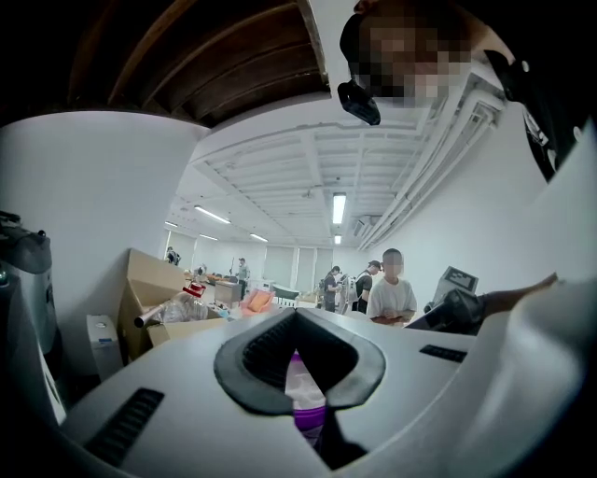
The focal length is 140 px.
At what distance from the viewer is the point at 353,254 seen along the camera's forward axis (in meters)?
4.54

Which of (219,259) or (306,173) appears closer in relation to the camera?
(306,173)

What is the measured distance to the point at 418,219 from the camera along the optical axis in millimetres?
1865

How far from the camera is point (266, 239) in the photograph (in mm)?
4702

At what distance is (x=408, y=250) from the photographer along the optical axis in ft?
7.28

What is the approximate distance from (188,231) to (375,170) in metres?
5.46

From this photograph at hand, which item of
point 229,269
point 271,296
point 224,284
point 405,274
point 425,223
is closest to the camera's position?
point 425,223

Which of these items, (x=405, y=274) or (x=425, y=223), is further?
(x=405, y=274)

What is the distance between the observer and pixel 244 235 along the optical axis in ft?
15.63

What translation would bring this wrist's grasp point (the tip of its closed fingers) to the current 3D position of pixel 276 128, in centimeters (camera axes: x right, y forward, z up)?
(-17.7, 96.0, 105.4)

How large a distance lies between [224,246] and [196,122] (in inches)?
181.75

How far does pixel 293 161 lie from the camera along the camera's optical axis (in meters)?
1.82

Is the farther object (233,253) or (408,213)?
(233,253)

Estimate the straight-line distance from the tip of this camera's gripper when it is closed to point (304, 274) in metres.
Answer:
4.81

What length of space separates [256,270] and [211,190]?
320.5 centimetres

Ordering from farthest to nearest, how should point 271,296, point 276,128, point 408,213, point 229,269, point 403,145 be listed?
point 229,269
point 271,296
point 408,213
point 403,145
point 276,128

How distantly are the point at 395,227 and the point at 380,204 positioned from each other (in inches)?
23.89

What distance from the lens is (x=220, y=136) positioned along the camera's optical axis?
1141 mm

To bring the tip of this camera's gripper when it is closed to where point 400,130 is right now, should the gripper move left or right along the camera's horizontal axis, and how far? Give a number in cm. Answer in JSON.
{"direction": "right", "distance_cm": 81.8}

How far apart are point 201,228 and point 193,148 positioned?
12.345 feet

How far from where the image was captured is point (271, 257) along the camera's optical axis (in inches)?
198.71

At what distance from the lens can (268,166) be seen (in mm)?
1940

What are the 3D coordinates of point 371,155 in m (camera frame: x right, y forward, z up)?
(0.947, 1.477, 1.048)

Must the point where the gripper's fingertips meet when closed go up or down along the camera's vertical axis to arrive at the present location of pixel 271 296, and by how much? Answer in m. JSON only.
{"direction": "down", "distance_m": 1.328}

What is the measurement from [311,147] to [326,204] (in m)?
1.45

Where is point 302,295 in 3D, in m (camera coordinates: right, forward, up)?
(0.254, 4.752, -1.962)

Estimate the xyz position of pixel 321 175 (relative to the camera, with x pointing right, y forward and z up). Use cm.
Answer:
(36.4, 186.8, 89.7)
